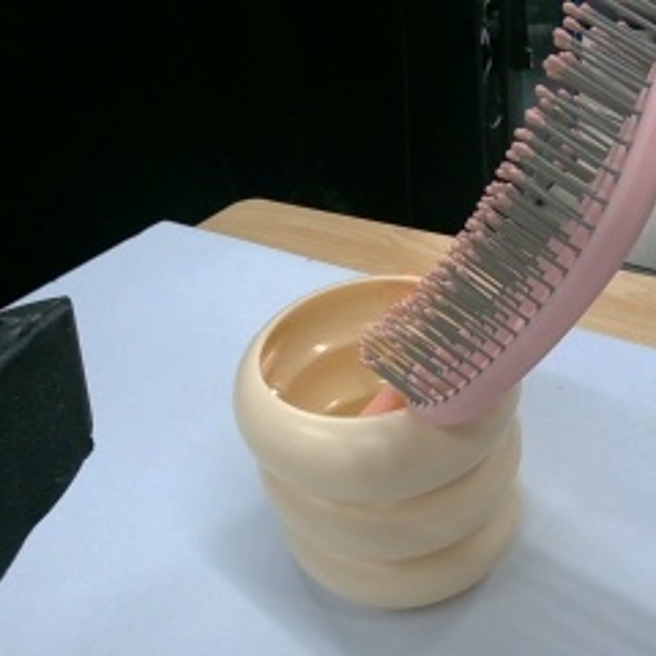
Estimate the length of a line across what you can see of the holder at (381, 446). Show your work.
True size ≈ 12.6 cm
Edge pixels: (328, 290), (455, 595)
Size in pixels = √((455 - 328)² + (595 - 290)²) = 330 px
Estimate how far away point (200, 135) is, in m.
1.313
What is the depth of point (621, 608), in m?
0.216
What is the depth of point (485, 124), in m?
1.455
